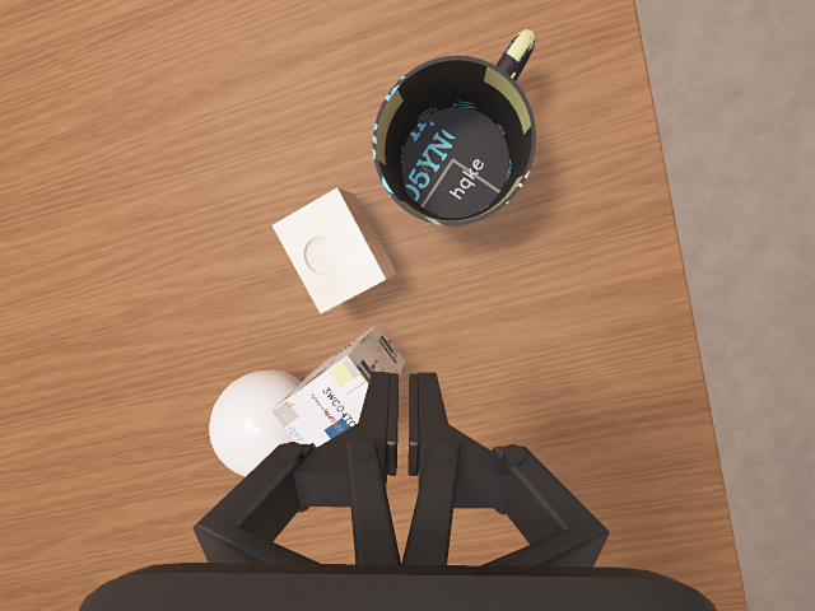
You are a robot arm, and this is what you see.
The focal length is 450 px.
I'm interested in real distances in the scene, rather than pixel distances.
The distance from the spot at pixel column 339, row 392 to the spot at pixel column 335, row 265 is 3.2 in.
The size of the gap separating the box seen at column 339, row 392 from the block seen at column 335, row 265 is 1.0 in.
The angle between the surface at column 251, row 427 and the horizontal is 22 degrees.
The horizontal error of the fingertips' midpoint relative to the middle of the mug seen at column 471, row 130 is 3.5 in.
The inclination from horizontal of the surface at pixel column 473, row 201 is 0 degrees.
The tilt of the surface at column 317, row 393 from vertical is 90 degrees.
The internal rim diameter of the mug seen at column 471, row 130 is 3.1 in.
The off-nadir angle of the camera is 11 degrees.
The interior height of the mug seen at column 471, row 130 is 2.6 in.
